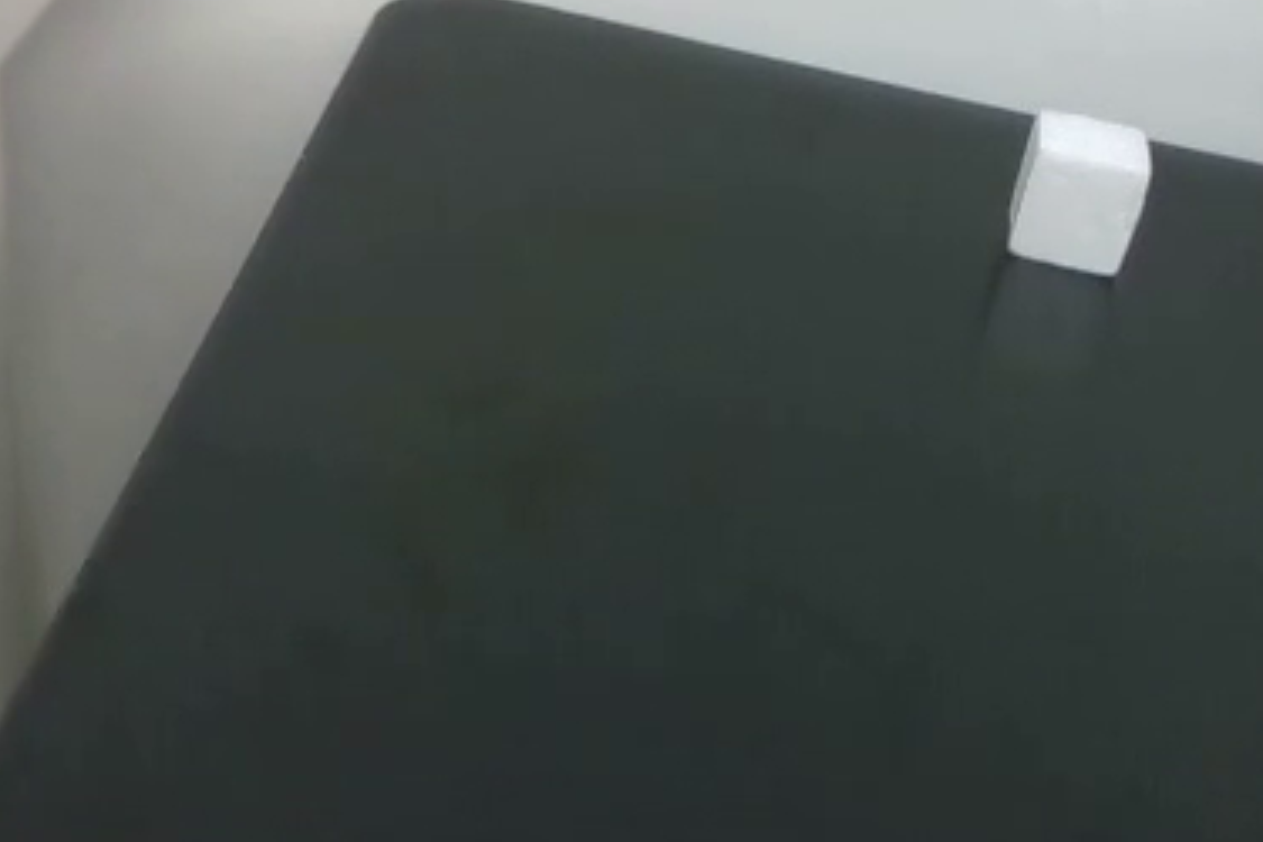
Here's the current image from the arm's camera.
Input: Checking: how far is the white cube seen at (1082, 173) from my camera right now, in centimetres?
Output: ~58.9 centimetres.
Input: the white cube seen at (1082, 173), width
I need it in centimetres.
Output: ~3.7 centimetres.
